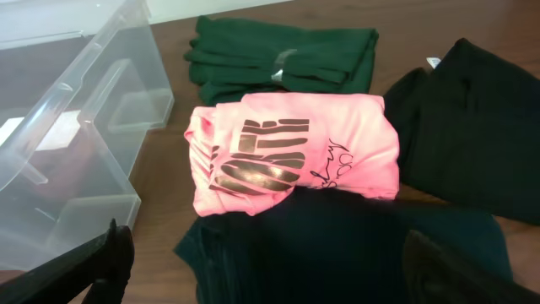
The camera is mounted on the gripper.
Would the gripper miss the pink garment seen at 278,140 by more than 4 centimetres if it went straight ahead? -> no
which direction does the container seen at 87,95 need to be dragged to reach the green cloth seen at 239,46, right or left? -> right
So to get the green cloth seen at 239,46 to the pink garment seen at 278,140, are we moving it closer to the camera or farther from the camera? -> closer
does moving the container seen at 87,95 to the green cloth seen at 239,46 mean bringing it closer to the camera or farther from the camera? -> farther
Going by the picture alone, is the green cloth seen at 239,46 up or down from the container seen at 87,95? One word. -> up
